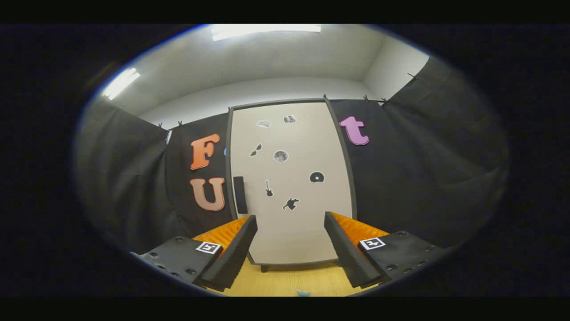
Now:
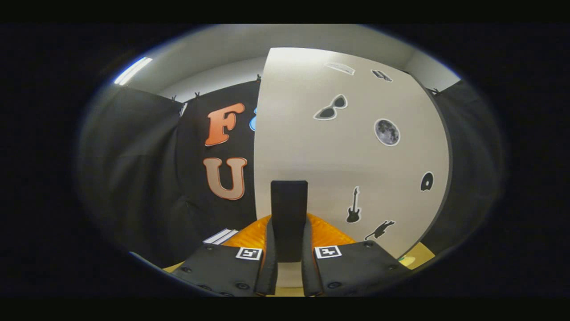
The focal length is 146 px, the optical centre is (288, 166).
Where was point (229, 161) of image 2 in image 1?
[210, 180]
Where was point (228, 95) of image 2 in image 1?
[205, 125]
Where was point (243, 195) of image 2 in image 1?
[224, 206]
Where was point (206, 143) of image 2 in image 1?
[192, 167]
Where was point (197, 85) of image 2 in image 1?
[178, 113]
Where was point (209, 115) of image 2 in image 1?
[192, 143]
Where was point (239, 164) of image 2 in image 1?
[219, 182]
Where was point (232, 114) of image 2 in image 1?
[210, 143]
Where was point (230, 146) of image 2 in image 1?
[211, 168]
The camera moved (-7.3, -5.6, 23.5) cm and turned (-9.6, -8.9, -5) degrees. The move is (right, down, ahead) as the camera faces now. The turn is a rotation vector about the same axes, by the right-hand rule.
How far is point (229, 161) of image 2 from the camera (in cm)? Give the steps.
Same point in image 1: (210, 180)
Lens distortion: too large to triangulate
Depth by eye ≈ 76.4 cm
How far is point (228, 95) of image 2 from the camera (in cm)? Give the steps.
Same point in image 1: (205, 125)
Lens distortion: too large to triangulate
Depth by eye ≈ 83.3 cm
